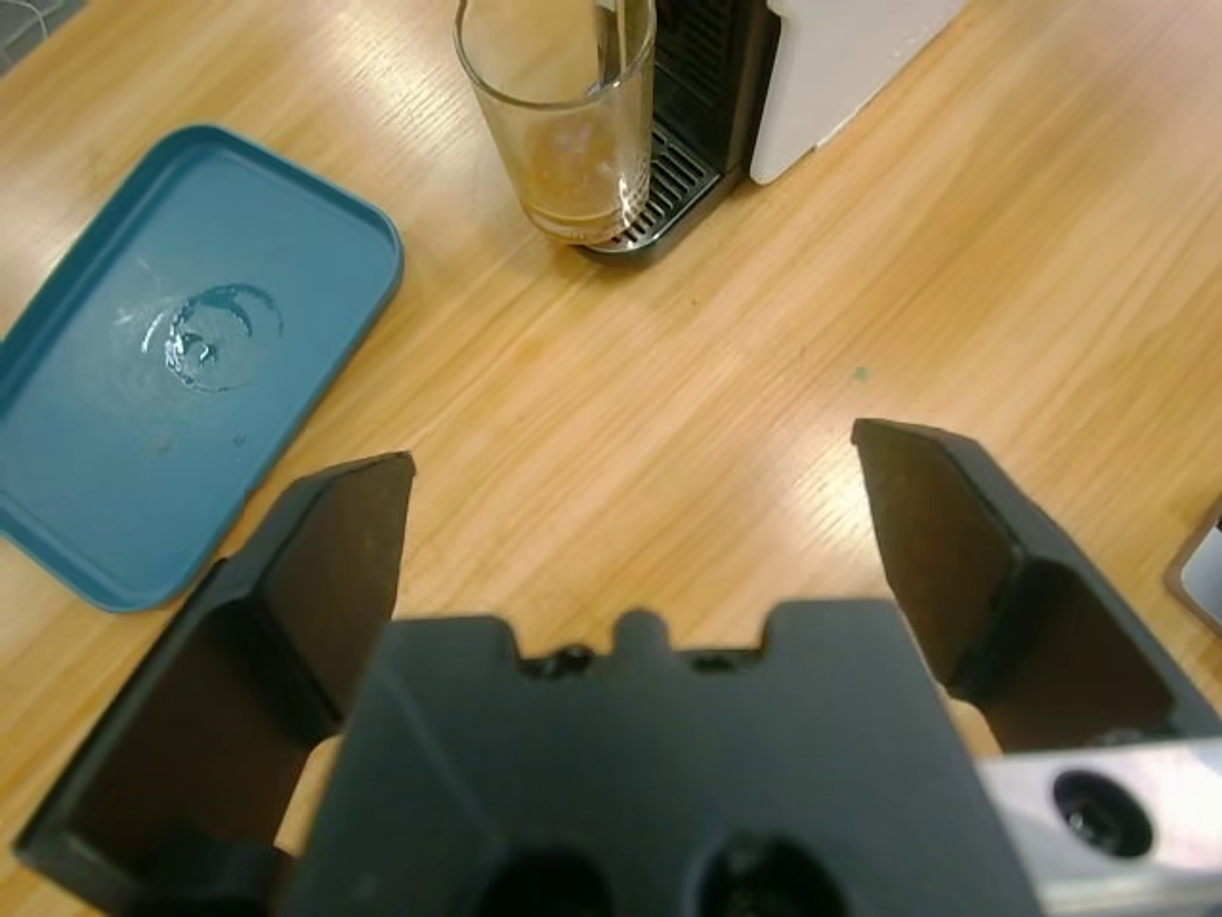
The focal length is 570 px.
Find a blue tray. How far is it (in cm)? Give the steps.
Location: (193, 325)
Opposite edges: (32, 555), (301, 170)
Size in the image = √((301 - 32)² + (555 - 170)²) = 470 px
True size ≈ 24.2 cm
Depth = focal length × true size / size in the image = 570 × 24.2 / 470 = 29.3 cm
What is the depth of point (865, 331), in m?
0.291
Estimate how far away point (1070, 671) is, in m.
0.068
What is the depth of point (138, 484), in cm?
28.5
